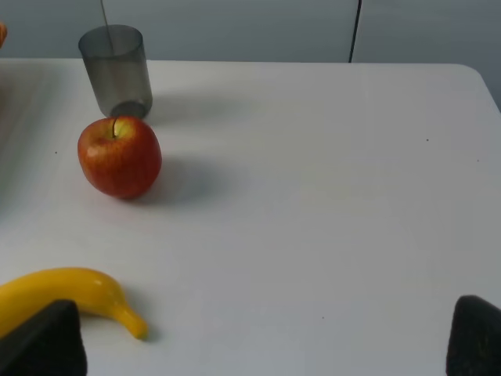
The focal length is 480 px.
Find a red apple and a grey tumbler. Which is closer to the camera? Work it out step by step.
Red apple: pixel (119, 157), depth ≈ 44.7 cm
Grey tumbler: pixel (115, 71), depth ≈ 51.7 cm
Comparison: 44.7 < 51.7
Closer to the camera: red apple
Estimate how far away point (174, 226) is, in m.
0.466
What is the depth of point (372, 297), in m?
0.421
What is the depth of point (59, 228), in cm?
46.3
